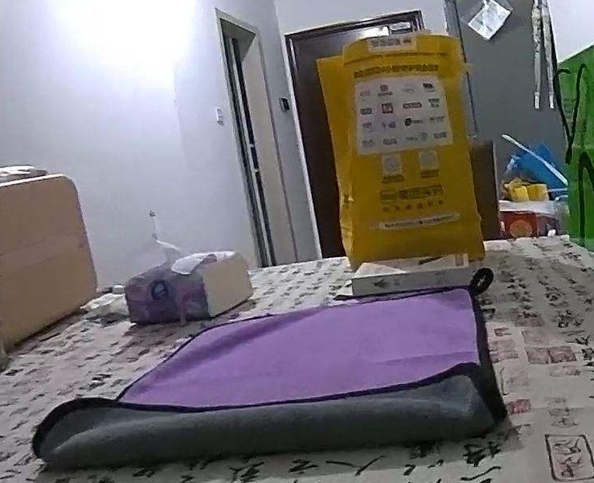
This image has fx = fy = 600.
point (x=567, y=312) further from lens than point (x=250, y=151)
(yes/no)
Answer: No.
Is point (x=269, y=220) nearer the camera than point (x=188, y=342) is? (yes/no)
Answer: No.
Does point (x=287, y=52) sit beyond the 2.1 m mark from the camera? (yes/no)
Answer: Yes.
